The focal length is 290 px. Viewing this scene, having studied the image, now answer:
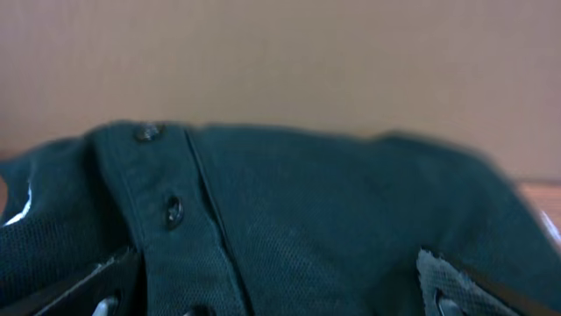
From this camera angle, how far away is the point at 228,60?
0.21m

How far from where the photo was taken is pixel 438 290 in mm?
84

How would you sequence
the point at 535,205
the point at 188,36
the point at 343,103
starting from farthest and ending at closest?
the point at 535,205 → the point at 343,103 → the point at 188,36

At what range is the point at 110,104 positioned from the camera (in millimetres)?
254

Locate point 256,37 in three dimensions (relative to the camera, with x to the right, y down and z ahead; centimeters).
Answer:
(-1.7, -8.3, 19.4)

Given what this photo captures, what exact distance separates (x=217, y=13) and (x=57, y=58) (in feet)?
0.46

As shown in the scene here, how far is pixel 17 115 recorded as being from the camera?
0.28m

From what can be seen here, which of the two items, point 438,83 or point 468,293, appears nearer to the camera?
point 468,293

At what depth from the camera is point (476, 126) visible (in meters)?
0.23

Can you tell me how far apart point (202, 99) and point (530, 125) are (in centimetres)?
26.6

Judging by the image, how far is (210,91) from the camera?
22.8cm

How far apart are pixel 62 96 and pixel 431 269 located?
307mm

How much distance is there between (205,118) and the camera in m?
0.25

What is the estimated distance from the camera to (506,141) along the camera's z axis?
0.24 metres

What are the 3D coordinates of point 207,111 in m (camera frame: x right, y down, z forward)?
(-0.063, -0.041, 0.245)

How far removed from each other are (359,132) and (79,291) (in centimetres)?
22.1

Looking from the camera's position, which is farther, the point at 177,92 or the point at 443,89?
the point at 177,92

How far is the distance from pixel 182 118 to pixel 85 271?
19.9cm

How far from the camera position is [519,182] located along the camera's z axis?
0.904 feet

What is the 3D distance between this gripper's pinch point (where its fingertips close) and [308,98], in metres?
0.15

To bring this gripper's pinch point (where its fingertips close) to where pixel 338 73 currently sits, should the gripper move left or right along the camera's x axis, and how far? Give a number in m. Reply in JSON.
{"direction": "right", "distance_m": 0.043}

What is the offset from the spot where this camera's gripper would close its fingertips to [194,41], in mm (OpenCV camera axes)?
(-60, -116, 104)

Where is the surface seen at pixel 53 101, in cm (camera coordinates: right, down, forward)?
(-20.9, -5.3, 25.9)

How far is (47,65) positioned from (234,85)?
0.15 metres

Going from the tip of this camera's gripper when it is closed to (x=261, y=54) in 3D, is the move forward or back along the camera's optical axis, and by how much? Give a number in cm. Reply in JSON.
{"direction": "forward", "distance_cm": 10.7}

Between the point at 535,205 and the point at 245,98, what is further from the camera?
the point at 535,205

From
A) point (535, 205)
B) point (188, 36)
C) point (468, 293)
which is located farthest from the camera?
point (535, 205)
